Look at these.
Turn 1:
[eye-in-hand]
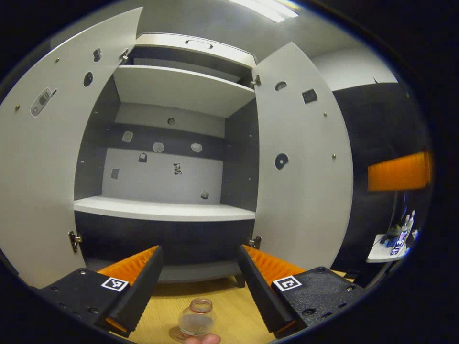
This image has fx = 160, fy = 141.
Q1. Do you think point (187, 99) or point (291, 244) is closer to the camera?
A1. Point (291, 244).

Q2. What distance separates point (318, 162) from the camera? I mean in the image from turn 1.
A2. The depth is 27.3 cm.

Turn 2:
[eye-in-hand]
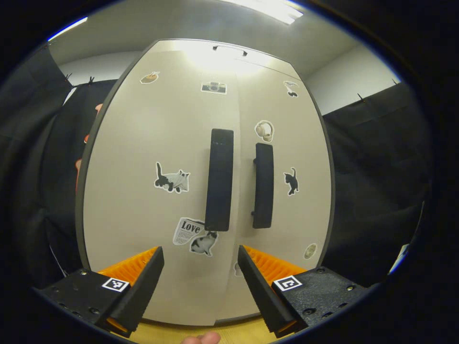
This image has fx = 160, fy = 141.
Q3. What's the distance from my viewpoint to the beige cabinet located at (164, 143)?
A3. It's roughly 23.7 cm from the lens.

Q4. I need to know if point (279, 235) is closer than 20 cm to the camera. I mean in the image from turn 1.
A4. No.

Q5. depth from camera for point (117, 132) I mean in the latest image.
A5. Somewhere near 21.4 cm.

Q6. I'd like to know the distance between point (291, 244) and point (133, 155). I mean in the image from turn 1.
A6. 59.2 cm or so.

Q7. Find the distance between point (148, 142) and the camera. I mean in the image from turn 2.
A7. It's roughly 22.9 cm from the lens.

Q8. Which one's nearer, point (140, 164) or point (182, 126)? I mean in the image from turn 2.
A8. I'd say point (140, 164).

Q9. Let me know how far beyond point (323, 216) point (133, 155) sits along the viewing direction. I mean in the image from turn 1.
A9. Depth difference is 24.2 cm.

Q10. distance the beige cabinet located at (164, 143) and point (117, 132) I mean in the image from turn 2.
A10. I get 9.9 cm.

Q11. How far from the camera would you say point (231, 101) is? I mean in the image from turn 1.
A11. I'd say 52.7 cm.

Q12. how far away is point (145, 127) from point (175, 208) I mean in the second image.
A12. I'd say 17.3 cm.

